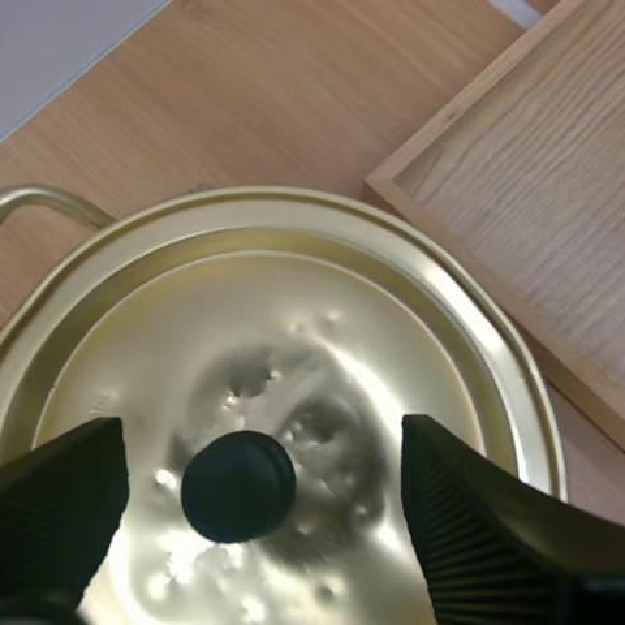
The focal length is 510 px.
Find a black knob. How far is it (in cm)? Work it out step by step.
Location: (238, 486)
Opposite edges: (225, 435), (251, 539)
Apparent size = √((251 - 225)² + (539 - 435)²) = 107 px
Actual size ≈ 2.4 cm
Depth = focal length · actual size / apparent size = 510 · 2.4 / 107 = 11.4 cm
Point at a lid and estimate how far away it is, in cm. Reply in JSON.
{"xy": [320, 327], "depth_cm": 15.1}
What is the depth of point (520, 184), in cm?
22.3
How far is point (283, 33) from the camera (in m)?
0.253
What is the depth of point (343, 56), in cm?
24.9
